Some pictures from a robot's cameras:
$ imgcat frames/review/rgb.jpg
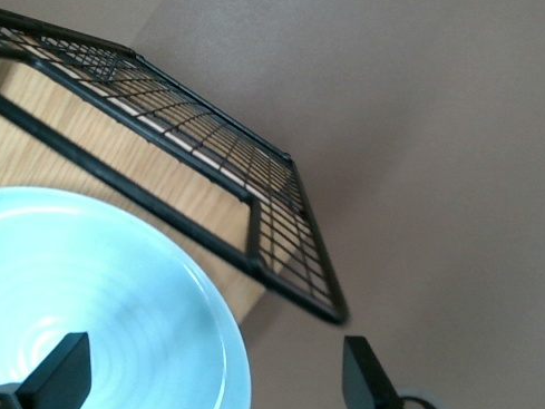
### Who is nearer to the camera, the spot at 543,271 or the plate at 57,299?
the plate at 57,299

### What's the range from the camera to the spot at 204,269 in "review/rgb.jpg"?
approximately 0.205 metres

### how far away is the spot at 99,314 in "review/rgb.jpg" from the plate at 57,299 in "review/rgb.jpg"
approximately 0.020 metres

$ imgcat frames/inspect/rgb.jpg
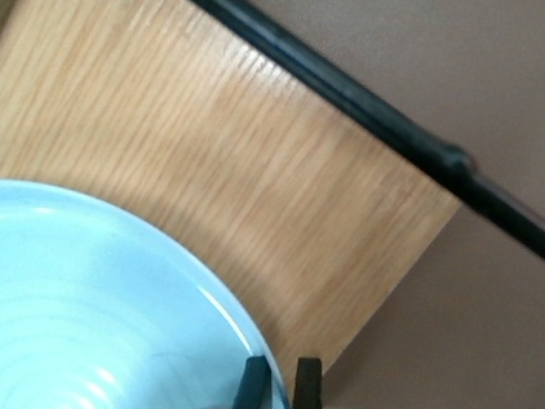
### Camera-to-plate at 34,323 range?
approximately 0.173 metres

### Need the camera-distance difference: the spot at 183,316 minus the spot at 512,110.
approximately -0.128 metres

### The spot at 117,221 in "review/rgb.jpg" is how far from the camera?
approximately 0.184 metres

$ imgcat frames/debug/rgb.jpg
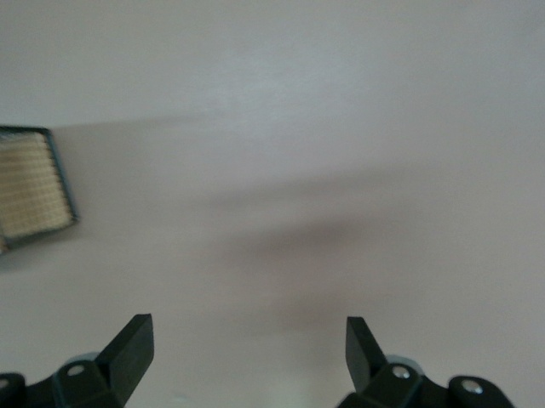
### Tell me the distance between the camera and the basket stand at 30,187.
approximately 0.507 metres

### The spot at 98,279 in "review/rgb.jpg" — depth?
approximately 0.192 metres

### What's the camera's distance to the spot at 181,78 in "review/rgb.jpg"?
approximately 0.336 metres

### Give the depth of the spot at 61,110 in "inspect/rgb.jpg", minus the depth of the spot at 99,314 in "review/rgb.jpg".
-0.030 metres

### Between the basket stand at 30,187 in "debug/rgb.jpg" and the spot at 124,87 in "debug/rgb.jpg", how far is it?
approximately 0.215 metres

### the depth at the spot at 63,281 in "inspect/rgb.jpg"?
approximately 0.168 metres

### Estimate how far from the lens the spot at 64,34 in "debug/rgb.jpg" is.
approximately 0.495 metres

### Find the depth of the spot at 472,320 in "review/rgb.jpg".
approximately 0.397 metres

